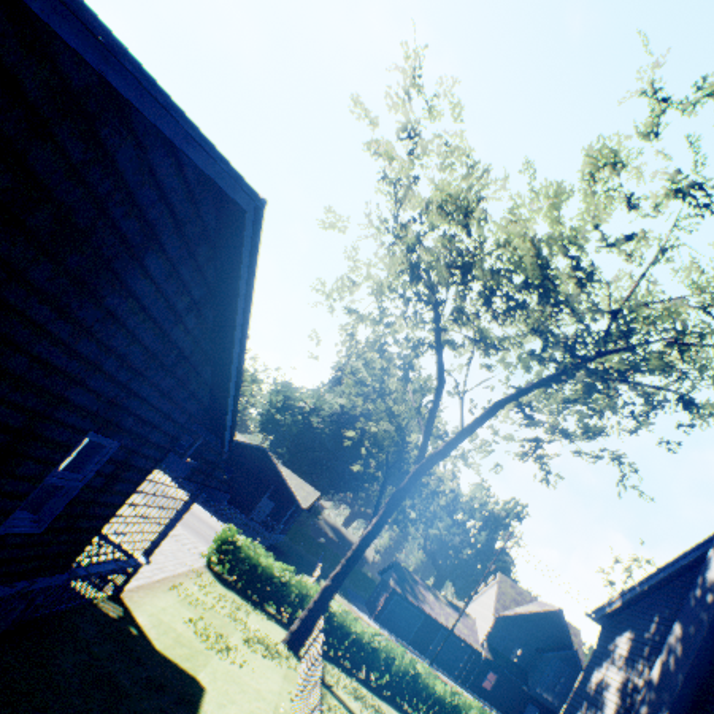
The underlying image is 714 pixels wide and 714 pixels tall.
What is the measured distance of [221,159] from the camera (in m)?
4.82

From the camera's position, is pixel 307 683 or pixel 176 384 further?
pixel 307 683

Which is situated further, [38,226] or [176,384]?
[176,384]

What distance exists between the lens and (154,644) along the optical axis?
11560 millimetres

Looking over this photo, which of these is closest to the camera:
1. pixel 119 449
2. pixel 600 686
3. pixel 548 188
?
pixel 119 449

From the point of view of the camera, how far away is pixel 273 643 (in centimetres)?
1766

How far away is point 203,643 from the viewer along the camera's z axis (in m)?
13.5

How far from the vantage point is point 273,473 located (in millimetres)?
44753

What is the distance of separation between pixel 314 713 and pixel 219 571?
13891mm

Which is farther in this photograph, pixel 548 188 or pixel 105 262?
pixel 548 188

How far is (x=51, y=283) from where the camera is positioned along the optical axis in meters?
4.93

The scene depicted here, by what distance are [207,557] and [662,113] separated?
23450 mm

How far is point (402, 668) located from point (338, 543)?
5815 centimetres

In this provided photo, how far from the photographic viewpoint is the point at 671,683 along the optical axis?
950 centimetres

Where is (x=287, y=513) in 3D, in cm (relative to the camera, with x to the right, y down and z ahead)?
(-585, 1372, 4370)

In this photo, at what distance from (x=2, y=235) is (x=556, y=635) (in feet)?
180

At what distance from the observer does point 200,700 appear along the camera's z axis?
408 inches

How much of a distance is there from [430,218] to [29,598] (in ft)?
59.1

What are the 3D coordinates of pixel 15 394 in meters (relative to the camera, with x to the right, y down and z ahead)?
(-3.33, 0.41, 5.38)

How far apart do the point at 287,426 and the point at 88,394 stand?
67.7m

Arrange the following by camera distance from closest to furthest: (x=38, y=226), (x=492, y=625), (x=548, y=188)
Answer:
(x=38, y=226) < (x=548, y=188) < (x=492, y=625)

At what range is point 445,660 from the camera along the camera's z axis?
44.6 metres

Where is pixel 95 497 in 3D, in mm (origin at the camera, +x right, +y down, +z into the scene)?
(-4114, 2288, 8389)
